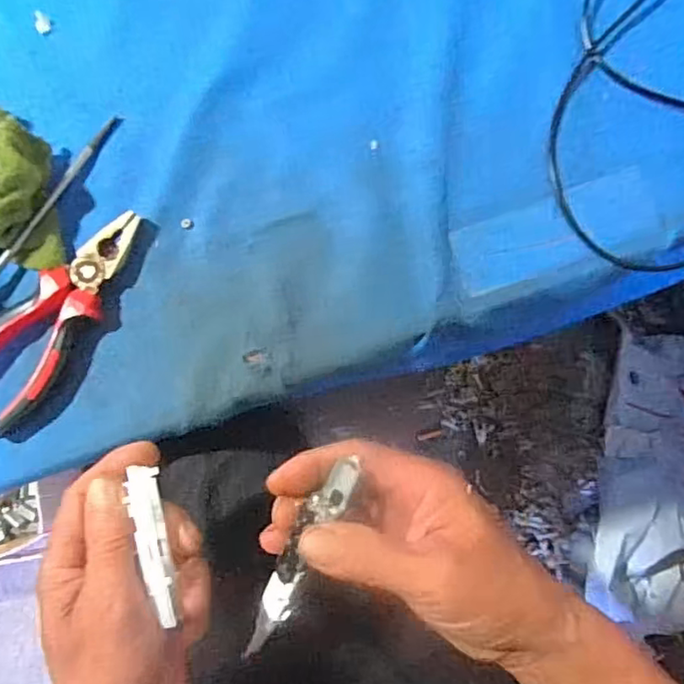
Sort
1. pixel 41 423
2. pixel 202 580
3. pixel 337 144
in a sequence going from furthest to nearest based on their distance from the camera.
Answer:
pixel 337 144
pixel 41 423
pixel 202 580

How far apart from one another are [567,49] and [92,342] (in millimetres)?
334

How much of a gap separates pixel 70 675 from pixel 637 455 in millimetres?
830

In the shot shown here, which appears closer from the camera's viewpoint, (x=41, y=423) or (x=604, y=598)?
(x=41, y=423)

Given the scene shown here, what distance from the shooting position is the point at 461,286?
382mm

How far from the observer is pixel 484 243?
389 mm

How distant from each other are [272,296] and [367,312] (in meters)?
0.058

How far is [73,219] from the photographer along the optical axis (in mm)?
383

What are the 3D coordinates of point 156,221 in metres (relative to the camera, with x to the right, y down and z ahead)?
(-0.118, -0.075, 0.384)

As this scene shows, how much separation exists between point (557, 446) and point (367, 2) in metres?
0.729

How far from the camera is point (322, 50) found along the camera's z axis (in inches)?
16.34

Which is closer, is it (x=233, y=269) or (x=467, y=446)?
(x=233, y=269)

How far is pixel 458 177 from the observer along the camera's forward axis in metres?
0.397

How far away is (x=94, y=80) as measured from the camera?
0.405 meters

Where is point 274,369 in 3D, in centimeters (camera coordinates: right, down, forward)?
(-4.2, 1.8, 36.9)

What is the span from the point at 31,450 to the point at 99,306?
0.102m

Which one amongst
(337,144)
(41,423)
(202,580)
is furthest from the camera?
(337,144)

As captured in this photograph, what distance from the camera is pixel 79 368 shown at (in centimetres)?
36.9

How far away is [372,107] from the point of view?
1.328ft

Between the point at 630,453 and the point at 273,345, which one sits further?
the point at 630,453

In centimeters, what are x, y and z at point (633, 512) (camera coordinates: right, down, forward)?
(38.6, 23.6, 88.4)

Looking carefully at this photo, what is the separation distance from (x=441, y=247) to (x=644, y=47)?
0.166 metres

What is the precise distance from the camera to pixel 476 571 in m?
0.275
